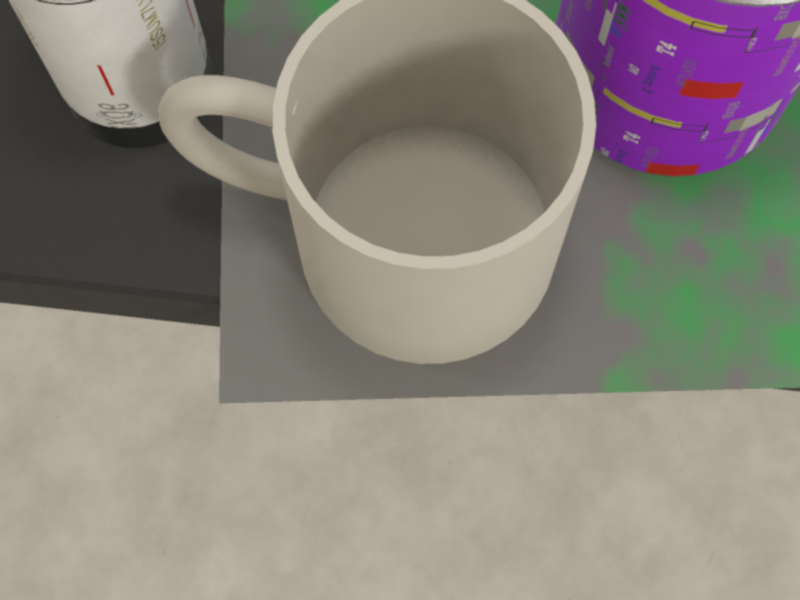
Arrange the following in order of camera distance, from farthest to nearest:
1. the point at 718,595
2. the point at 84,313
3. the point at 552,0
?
the point at 84,313, the point at 718,595, the point at 552,0

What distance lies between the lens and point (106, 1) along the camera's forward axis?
32.9 cm

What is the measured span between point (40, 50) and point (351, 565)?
2.894 feet

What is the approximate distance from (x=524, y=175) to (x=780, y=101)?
78 mm

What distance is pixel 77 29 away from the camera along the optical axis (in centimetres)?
33.8

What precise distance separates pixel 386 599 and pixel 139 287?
0.831 metres

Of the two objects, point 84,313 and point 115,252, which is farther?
point 84,313

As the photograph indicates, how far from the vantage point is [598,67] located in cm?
36.3

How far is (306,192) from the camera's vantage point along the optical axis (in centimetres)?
31.1

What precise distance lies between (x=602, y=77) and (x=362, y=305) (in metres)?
0.093

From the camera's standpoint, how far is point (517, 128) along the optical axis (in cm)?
38.2

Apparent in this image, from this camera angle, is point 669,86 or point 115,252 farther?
point 115,252

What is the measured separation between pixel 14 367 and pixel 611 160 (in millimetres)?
946

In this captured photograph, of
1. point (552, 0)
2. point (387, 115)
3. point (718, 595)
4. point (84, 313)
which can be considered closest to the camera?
point (387, 115)

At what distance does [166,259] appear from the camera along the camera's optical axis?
399mm

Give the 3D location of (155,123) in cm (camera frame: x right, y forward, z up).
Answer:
(-7.3, 39.7, 5.3)

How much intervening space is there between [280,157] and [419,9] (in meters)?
0.058

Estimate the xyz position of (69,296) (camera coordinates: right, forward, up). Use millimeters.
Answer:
(-102, 407, 1)

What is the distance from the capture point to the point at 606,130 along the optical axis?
1.273ft

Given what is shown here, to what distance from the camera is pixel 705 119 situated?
36.2cm

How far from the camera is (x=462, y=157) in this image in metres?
0.403

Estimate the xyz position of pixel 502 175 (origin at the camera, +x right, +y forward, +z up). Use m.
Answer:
(0.031, 0.401, 0.038)

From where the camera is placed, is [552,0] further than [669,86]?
Yes
